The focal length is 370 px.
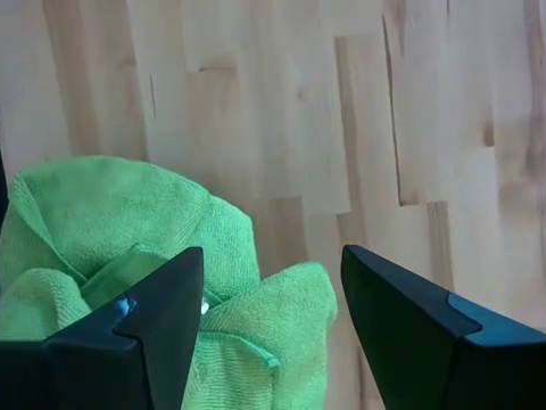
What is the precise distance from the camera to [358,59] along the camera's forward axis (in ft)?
1.088

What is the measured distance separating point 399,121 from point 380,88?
0.111 ft

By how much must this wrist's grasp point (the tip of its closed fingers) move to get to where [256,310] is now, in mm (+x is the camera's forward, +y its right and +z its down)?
(115, -13, 46)

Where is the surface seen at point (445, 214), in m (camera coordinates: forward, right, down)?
(0.347, 0.156, 0.009)

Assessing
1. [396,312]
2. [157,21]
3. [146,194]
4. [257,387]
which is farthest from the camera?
[157,21]

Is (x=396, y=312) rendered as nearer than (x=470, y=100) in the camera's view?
Yes

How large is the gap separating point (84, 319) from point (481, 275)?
37.1 centimetres

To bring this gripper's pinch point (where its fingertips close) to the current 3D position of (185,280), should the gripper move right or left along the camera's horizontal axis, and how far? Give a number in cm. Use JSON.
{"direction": "left", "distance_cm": 2.2}

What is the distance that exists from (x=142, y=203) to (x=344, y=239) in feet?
0.607

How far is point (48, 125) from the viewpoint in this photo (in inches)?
12.93

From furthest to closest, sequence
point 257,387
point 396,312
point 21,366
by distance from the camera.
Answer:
point 257,387, point 396,312, point 21,366

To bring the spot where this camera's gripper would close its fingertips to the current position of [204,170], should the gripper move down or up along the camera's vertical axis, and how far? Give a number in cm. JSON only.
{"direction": "up", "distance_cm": 5.0}

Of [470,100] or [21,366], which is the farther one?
[470,100]

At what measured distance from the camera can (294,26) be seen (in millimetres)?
327

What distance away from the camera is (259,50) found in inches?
12.92

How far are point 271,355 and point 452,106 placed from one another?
0.868 ft

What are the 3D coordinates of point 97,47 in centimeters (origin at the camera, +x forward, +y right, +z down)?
(32.3, -15.9, -14.3)

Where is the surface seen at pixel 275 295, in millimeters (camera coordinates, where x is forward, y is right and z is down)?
(232, 1, 56)

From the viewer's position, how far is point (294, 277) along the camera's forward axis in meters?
0.241

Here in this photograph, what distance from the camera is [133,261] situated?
0.719ft

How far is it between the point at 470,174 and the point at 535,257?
9.8 cm

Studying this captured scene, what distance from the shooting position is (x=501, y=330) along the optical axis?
64 mm

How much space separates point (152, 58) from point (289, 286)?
0.772ft

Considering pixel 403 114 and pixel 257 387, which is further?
pixel 403 114

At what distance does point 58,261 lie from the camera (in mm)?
221

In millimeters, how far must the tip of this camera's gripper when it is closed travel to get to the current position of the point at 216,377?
133

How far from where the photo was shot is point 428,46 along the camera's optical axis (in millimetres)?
332
